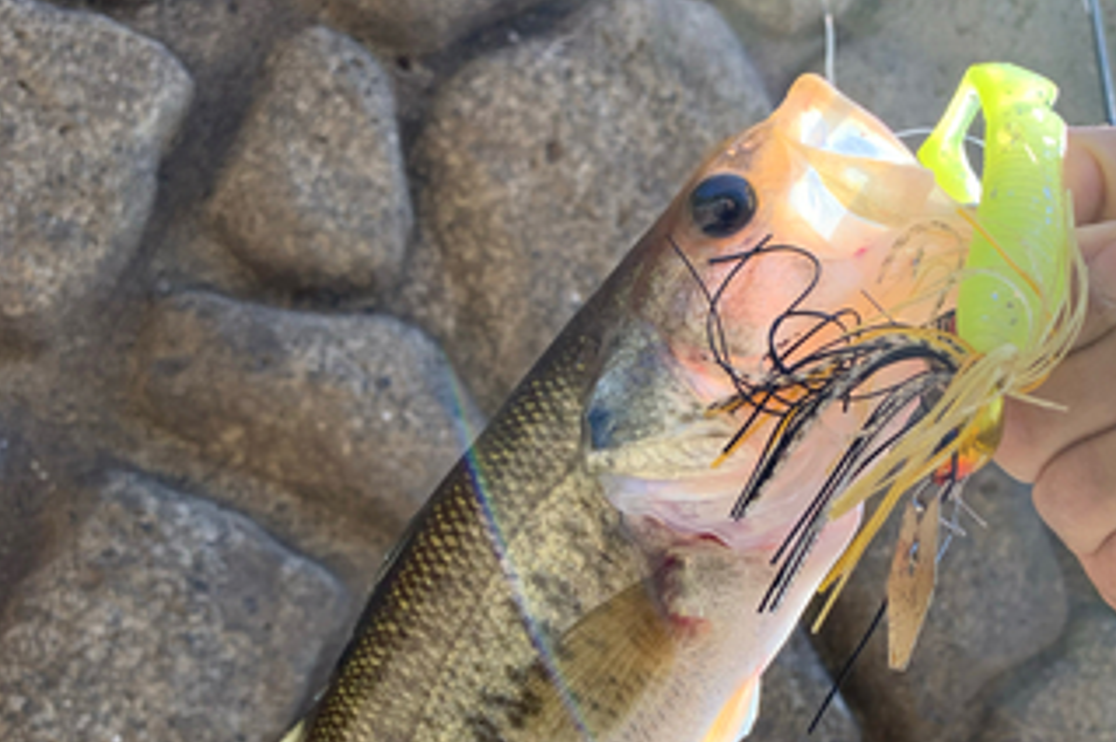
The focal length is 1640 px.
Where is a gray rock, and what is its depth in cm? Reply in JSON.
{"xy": [568, 166], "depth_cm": 46.8}
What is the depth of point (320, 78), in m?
0.444
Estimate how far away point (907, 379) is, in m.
0.258
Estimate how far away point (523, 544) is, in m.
0.284
